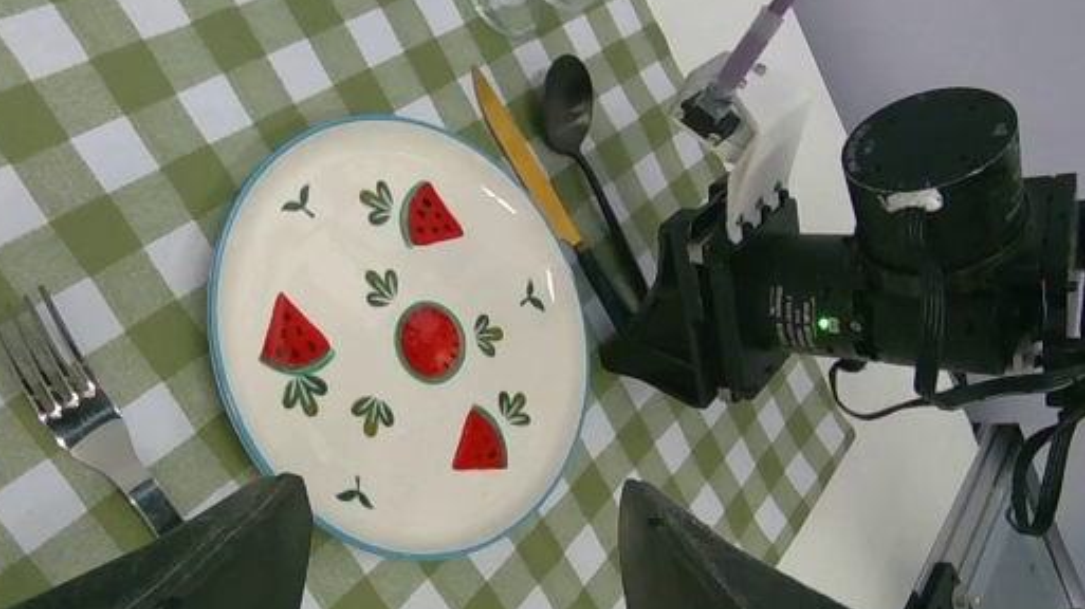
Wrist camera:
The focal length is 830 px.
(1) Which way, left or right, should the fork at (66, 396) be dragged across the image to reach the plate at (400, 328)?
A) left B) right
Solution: B) right
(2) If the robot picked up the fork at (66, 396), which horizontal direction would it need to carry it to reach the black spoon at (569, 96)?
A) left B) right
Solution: B) right
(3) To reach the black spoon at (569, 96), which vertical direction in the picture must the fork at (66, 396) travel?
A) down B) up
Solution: B) up
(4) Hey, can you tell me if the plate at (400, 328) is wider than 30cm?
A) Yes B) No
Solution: B) No
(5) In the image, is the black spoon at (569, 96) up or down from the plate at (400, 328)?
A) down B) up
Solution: B) up
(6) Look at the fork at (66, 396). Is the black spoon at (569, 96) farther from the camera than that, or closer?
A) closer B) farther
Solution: B) farther
